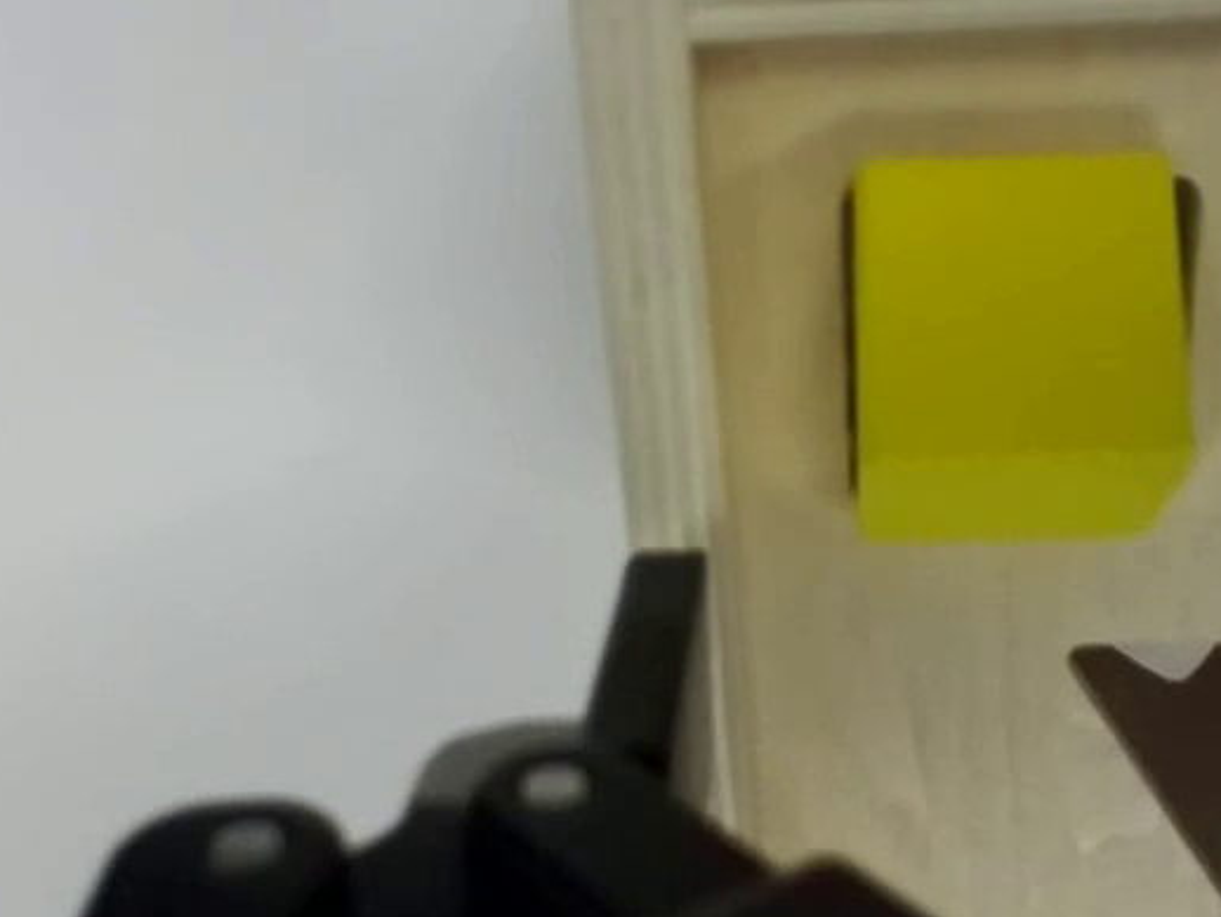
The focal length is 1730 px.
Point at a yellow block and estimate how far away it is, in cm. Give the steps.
Location: (1024, 331)
Endpoints: (1015, 152), (1024, 540)
Span in the image = sqrt((1024 - 1015)^2 + (540 - 152)^2) = 388 px
True span: about 3.7 cm
Distance from the camera = focal length * true span / span in the image = 1730 * 3.7 / 388 = 16.5 cm
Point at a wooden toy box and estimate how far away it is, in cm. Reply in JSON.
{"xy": [927, 790], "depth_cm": 19.6}
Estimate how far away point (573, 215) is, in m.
0.304
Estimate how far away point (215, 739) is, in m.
0.352
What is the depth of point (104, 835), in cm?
36.2
